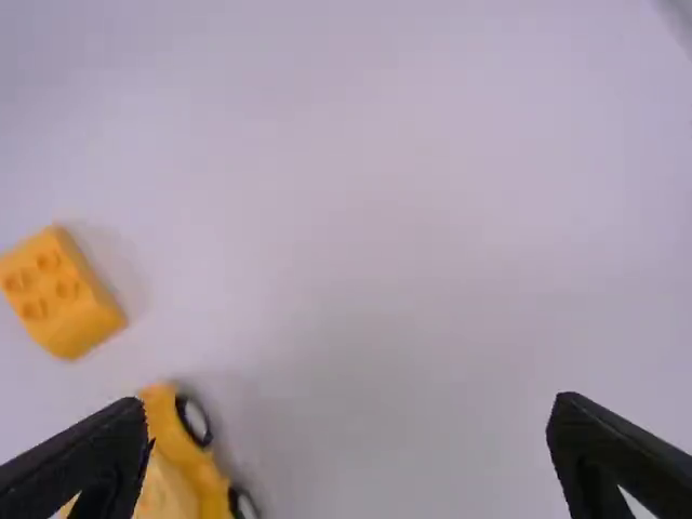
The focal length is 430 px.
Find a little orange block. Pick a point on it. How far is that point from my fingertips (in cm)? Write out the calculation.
Where the fingertips would meet: pixel (350, 420), depth ≈ 9.5 cm
Little orange block: pixel (65, 297), depth ≈ 19.1 cm
Forward = object depth - fingertip depth = 19.1 - 9.5 = 9.6 cm
Right of the fingertips ≈ -12.9 cm
Down from the fingertips ≈ -2.0 cm
Distance = √(forward² + right² + down²) = √(9.6² + (-12.9)² + (-2.0)²) = 16.2 cm
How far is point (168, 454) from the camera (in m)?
0.173
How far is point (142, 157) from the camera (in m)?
0.224
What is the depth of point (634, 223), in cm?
24.0
